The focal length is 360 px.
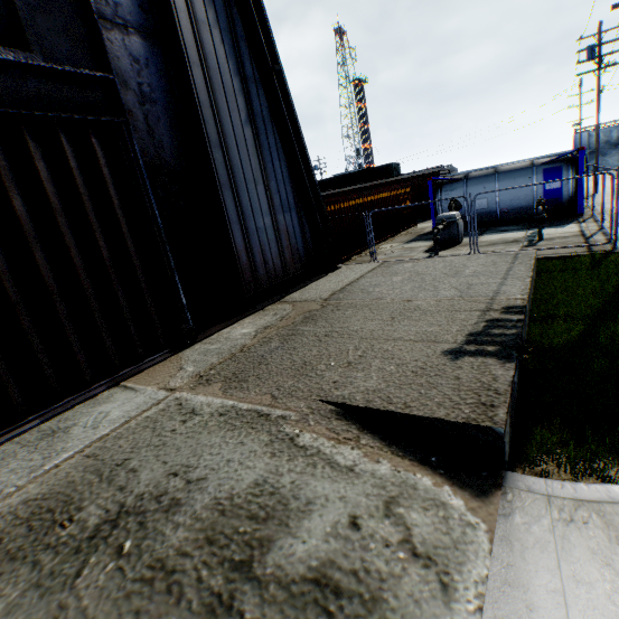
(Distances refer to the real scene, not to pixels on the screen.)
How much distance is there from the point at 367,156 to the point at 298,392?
81.1m

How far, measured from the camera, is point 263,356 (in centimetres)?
622

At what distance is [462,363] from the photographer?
4.61m

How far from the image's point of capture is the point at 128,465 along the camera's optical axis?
4001 millimetres

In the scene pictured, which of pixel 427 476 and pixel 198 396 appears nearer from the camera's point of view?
pixel 427 476

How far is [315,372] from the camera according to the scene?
17.2 feet

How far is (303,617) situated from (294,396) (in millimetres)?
2456

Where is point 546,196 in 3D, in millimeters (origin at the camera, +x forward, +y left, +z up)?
(16687, -11343, 5402)

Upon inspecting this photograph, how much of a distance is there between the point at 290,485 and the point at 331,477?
0.40m

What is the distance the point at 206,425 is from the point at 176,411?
0.76m

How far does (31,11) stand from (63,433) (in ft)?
20.4

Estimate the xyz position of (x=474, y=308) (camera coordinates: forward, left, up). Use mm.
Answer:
(6393, -2990, 23)

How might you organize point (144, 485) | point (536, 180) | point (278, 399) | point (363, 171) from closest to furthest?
point (144, 485) < point (278, 399) < point (536, 180) < point (363, 171)

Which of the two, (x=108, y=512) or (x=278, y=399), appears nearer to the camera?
(x=108, y=512)

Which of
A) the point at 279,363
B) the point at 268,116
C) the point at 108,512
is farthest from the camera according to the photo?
the point at 268,116

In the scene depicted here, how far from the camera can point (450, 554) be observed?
2.75 m

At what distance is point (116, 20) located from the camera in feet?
21.8

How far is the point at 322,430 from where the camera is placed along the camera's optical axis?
4024 mm

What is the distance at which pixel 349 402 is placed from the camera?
4.28m

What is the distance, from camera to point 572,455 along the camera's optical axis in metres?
3.40

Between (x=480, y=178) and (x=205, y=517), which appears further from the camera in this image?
(x=480, y=178)

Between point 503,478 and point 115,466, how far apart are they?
4040mm

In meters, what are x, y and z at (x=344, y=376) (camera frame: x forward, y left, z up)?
(4.92, -0.49, -0.92)
